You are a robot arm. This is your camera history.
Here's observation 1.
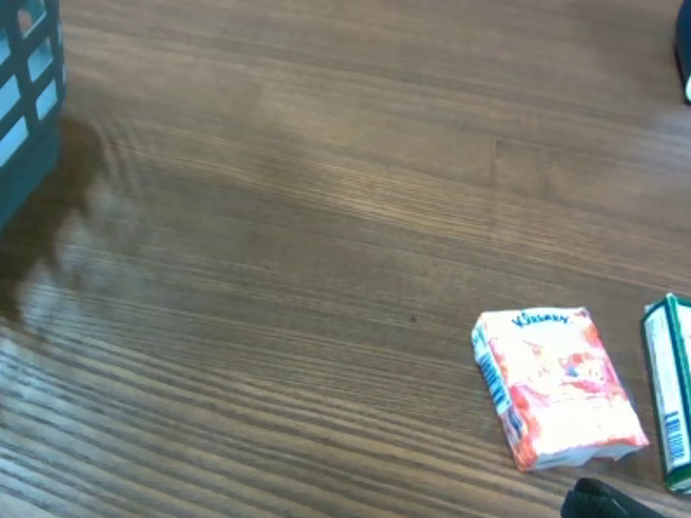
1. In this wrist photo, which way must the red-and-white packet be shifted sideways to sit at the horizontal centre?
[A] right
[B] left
B
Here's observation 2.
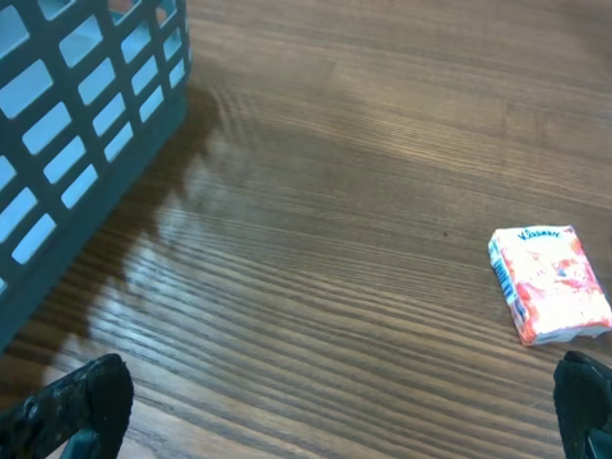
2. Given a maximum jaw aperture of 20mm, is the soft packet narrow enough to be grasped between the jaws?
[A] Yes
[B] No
B
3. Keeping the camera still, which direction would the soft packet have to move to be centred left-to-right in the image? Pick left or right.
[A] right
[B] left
B
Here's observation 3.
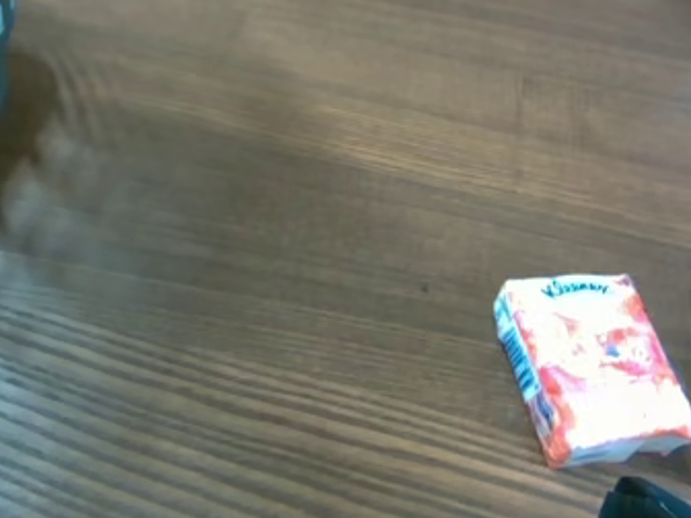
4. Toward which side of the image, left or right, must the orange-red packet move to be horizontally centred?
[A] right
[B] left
B
